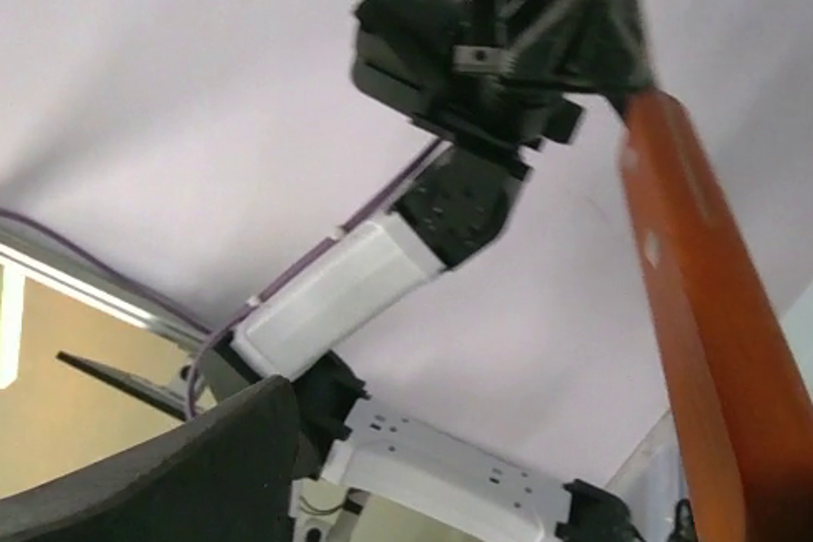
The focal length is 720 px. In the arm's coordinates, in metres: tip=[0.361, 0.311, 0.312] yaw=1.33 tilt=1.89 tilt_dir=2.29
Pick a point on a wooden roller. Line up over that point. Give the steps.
Wooden roller: pixel (753, 448)
Spot straight below the gripper: right of the image
Error right in the image ≈ 0.023 m (as if seen from straight overhead; perspective puts the point's pixel left of the landing spot)
Error up in the image ≈ -0.048 m
Image right, in the arm's axes = (cos(yaw), sin(yaw)) = (cos(1.33), sin(1.33)) = (0.238, 0.971)
Image up, in the arm's axes = (-sin(yaw), cos(yaw)) = (-0.971, 0.238)
Move = error right × image right + error up × image up = 0.023 × (0.238, 0.971) + (-0.048) × (-0.971, 0.238) = (0.052, 0.011) m
Target = tip + move = (0.361, 0.311) + (0.052, 0.011) = (0.413, 0.322) m
Distance to move = √(0.052² + 0.011²) = 0.053 m
Lined up before the move (within 0.02 m)? 0.053 ≥ 0.02, so no
